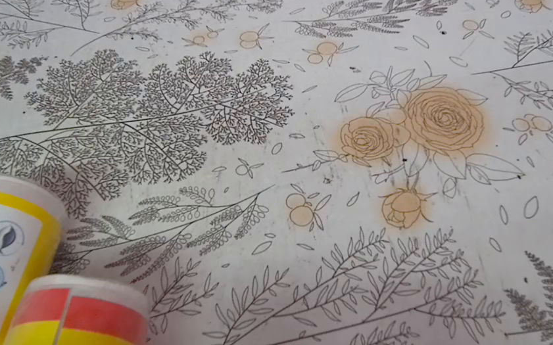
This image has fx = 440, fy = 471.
> What's the 3D distance the point at (152, 119) to the point at (329, 112) in cm?
9.4 centimetres.
> Which is farther away in this picture, the point at (329, 112) or the point at (117, 33)?
The point at (117, 33).
> What distance separates the point at (217, 91) from the camera in cm?
25.0 centimetres.
> Camera distance of the point at (152, 119) in cm?
24.0 centimetres.
> Is the point at (366, 225) at a shallower depth than the point at (140, 74)? Return a boolean.
True
